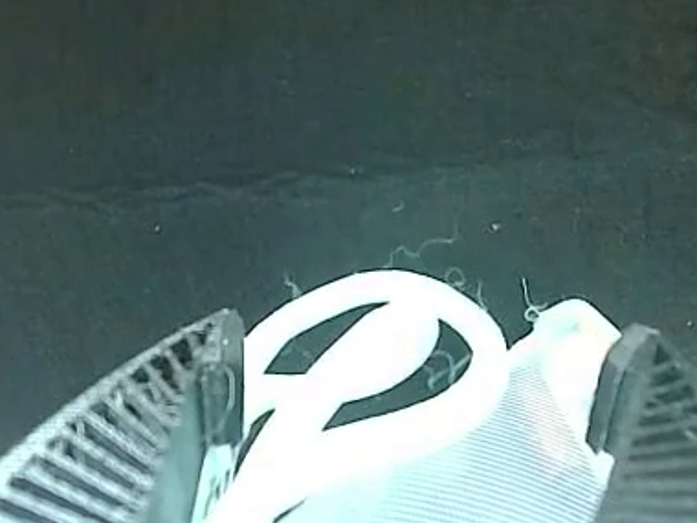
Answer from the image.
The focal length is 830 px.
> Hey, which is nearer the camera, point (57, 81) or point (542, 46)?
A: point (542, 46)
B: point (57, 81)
A
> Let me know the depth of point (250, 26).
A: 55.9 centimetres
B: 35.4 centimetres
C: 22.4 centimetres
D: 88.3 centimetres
B
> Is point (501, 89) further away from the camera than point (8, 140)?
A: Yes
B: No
B
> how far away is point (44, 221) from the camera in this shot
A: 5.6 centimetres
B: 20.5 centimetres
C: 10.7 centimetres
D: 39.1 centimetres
D
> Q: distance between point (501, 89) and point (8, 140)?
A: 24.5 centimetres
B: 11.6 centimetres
A
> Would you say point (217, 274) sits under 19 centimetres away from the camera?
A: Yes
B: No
B
